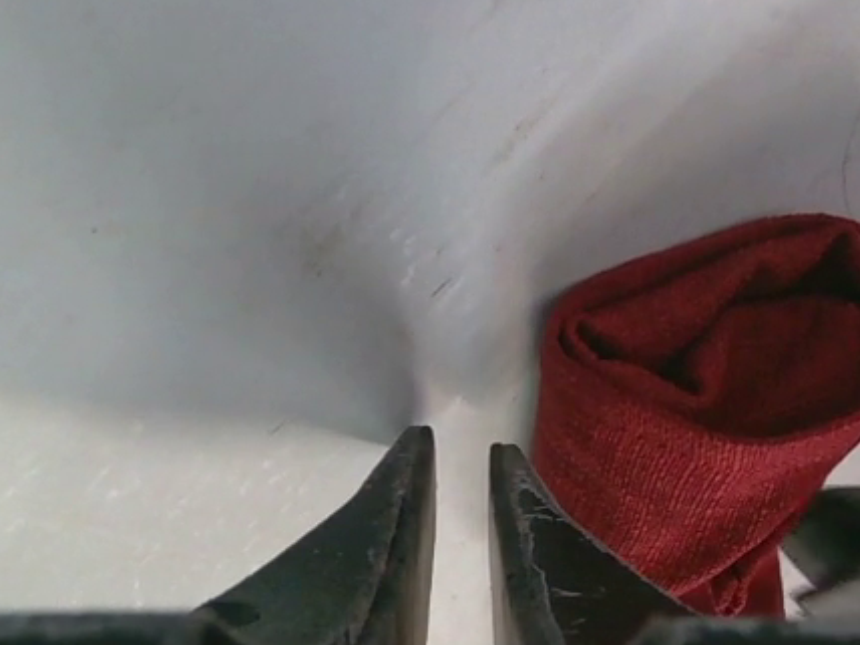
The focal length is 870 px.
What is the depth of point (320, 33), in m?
0.09
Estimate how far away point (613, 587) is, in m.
0.08
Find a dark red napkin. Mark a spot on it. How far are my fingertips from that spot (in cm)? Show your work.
Where the fingertips would meet: pixel (457, 458), depth ≈ 14.9 cm
Dark red napkin: pixel (736, 350), depth ≈ 15.2 cm
Ahead = object depth - fingertip depth = 15.2 - 14.9 = 0.3 cm
Right of the fingertips ≈ 4.9 cm
Down from the fingertips ≈ -1.9 cm
Total distance = sqrt(ahead^2 + right^2 + down^2) = sqrt(0.3^2 + 4.9^2 + (-1.9)^2) = 5.3 cm
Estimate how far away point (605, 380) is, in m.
0.14
